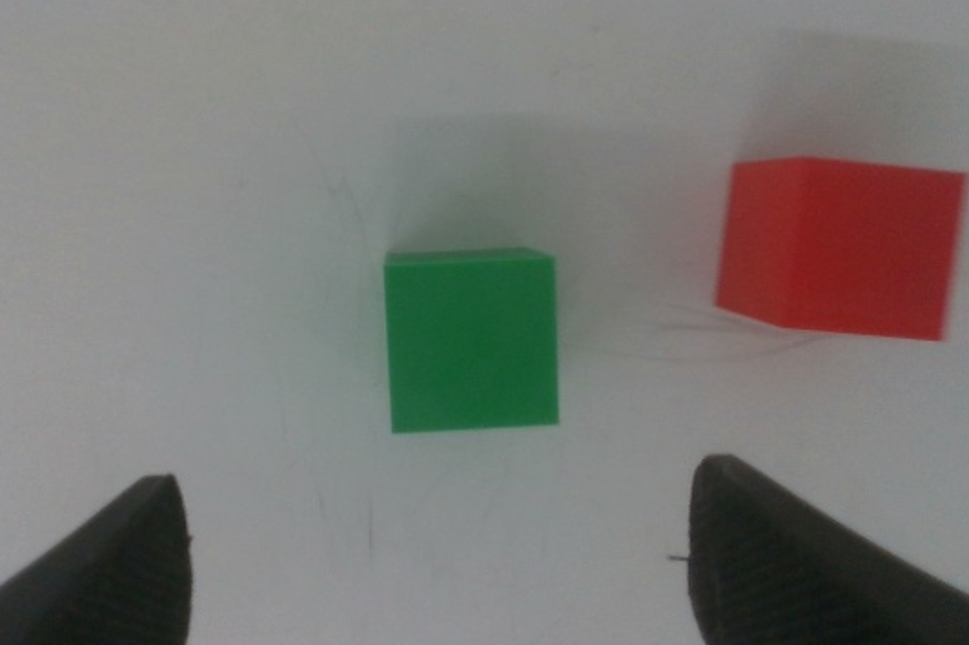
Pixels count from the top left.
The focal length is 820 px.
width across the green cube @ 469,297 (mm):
47
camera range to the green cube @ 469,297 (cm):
23.0
